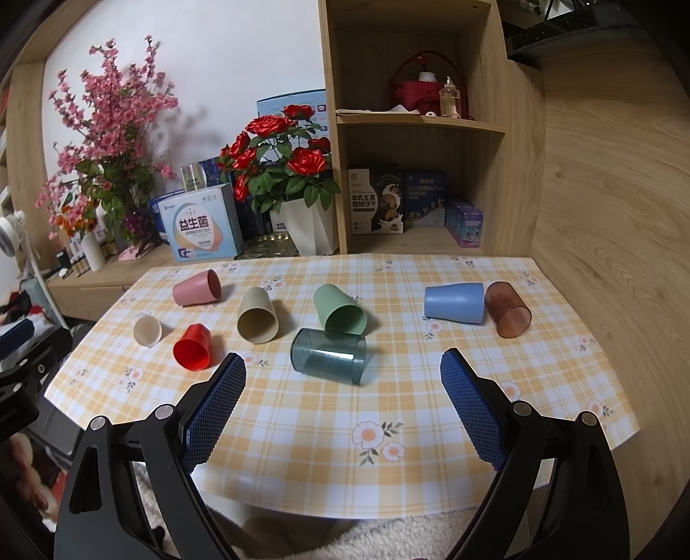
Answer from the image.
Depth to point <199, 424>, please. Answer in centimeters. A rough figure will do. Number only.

7

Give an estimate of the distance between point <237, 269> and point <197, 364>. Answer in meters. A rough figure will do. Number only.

0.35

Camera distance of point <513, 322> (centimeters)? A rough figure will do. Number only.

38

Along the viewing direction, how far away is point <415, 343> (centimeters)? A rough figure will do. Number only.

42

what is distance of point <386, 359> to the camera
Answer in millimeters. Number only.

394

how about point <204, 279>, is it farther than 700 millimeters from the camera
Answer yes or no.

no

